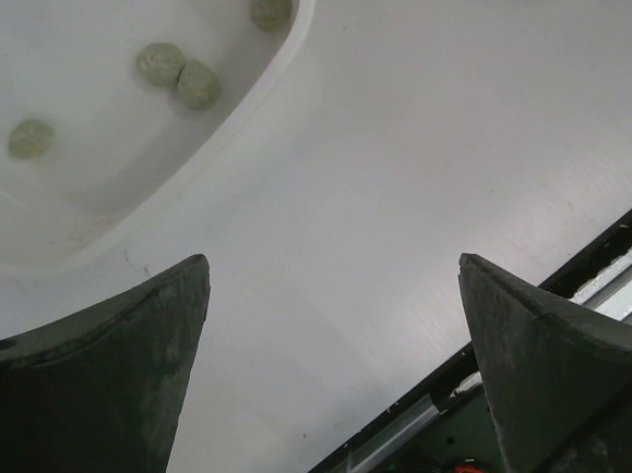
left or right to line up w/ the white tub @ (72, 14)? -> left
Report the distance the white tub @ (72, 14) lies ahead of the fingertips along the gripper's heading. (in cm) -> 23.3
